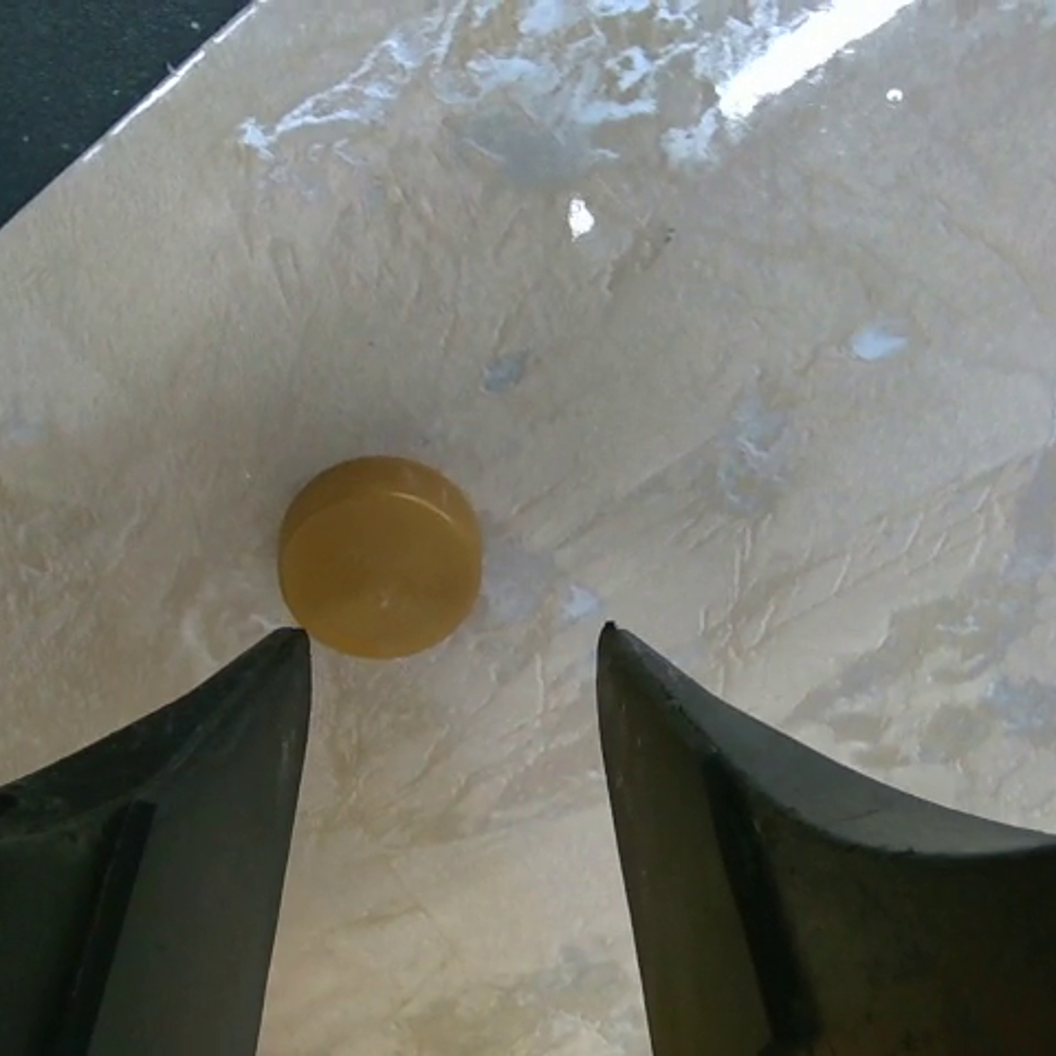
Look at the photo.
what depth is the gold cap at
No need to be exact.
Roughly 6 in

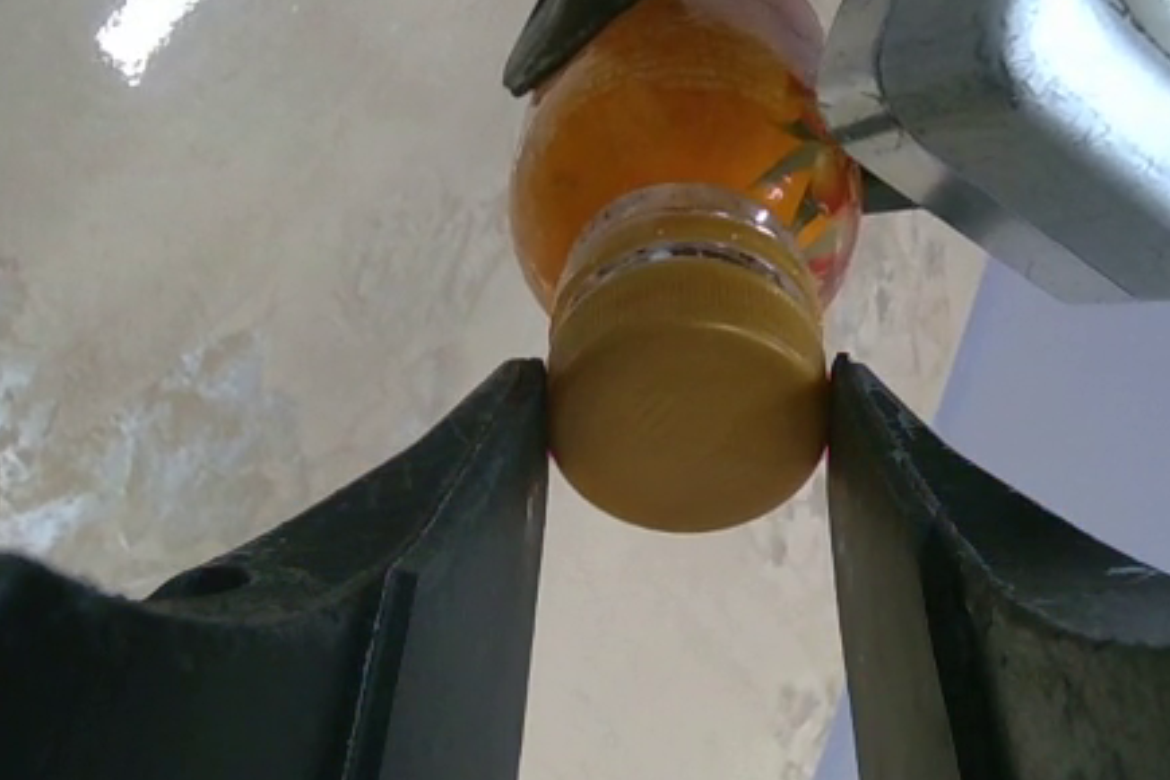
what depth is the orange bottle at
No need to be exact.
Roughly 6 in

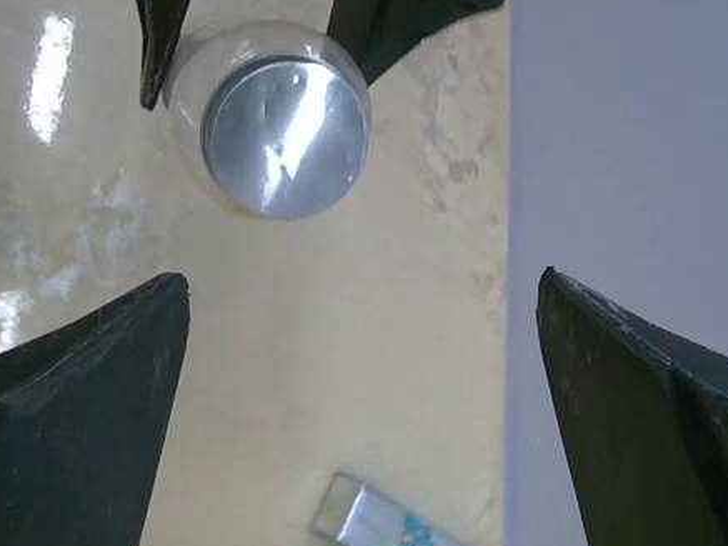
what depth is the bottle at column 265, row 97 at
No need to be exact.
Roughly 8 in

